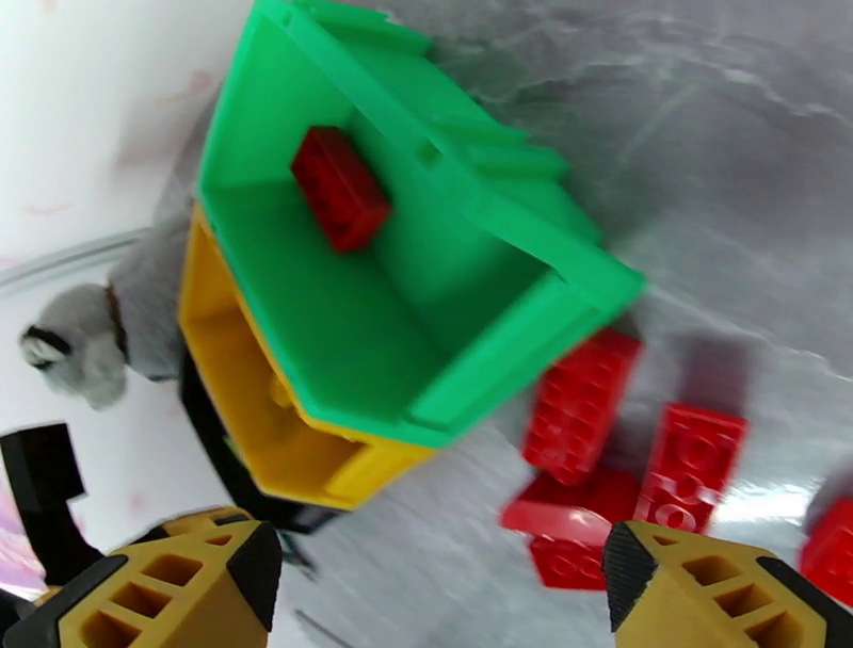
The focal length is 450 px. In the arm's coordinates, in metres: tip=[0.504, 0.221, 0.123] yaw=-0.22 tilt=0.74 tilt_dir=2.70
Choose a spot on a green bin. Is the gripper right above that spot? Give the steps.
Green bin: pixel (511, 266)
Spot straight below the gripper: (608, 402)
Offset right in the image ≈ -0.056 m
Offset up in the image ≈ 0.039 m
Image right, in the arm's axes = (cos(yaw), sin(yaw)) = (cos(-0.22), sin(-0.22)) = (0.976, -0.218)
Image up, in the arm's axes = (-sin(yaw), cos(yaw)) = (0.218, 0.976)
Move = offset right × image right + offset up × image up = -0.056 × (0.976, -0.218) + 0.039 × (0.218, 0.976) = (-0.046, 0.050) m
Target = tip + move = (0.504, 0.221) + (-0.046, 0.050) = (0.458, 0.271) m
Distance to move = √((-0.046)² + 0.050²) = 0.068 m
Lined up (within 0.02 m)? 0.068 ≥ 0.02, so no
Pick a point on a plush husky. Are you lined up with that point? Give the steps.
Plush husky: pixel (85, 340)
Spot straight below the gripper: (608, 402)
Offset right in the image ≈ -0.338 m
Offset up in the image ≈ -0.020 m (measured parallel to the ground, though from here the point appears above the landing spot)
Image right, in the arm's axes = (cos(yaw), sin(yaw)) = (cos(-0.22), sin(-0.22)) = (0.976, -0.218)
Image up, in the arm's axes = (-sin(yaw), cos(yaw)) = (0.218, 0.976)
Move = offset right × image right + offset up × image up = -0.338 × (0.976, -0.218) + (-0.020) × (0.218, 0.976) = (-0.334, 0.054) m
Target = tip + move = (0.504, 0.221) + (-0.334, 0.054) = (0.170, 0.275) m
Distance to move = √((-0.334)² + 0.054²) = 0.338 m
Lined up (within 0.02 m)? 0.338 ≥ 0.02, so no
